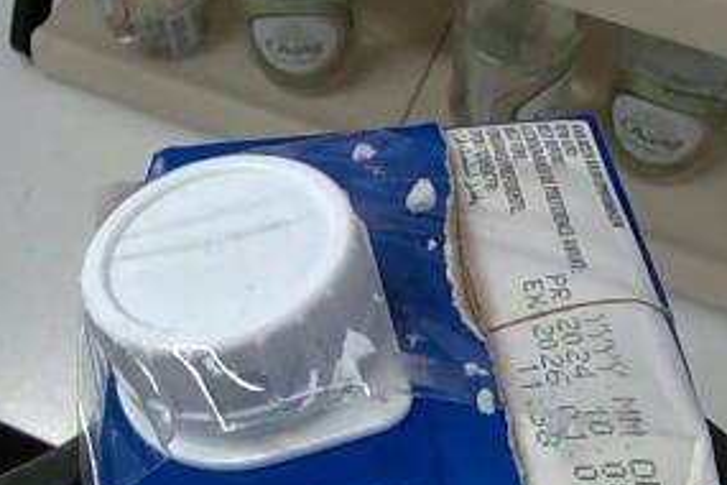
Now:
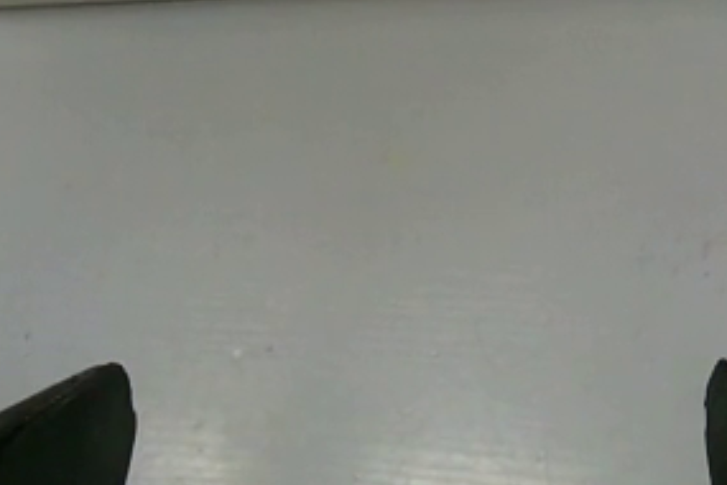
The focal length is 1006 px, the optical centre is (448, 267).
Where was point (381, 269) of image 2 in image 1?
hidden
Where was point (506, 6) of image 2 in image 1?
hidden
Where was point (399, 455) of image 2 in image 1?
out of view
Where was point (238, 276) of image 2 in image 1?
hidden
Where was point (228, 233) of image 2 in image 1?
hidden
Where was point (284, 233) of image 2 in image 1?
hidden
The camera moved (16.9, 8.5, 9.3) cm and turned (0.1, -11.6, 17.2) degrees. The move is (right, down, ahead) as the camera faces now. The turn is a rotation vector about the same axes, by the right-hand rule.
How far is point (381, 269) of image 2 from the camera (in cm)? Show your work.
Same point in image 1: hidden, so can't triangulate
Depth by eye ≈ 41.2 cm
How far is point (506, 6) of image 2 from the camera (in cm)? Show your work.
Same point in image 1: hidden, so can't triangulate
Depth by eye ≈ 44.2 cm
